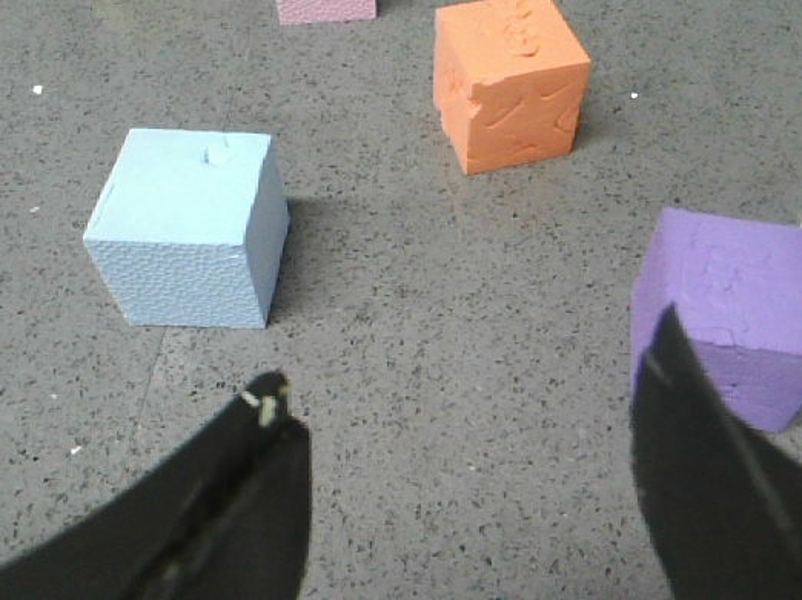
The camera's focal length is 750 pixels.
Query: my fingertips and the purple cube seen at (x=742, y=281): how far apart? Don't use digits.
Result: One hundred ninety-one millimetres.
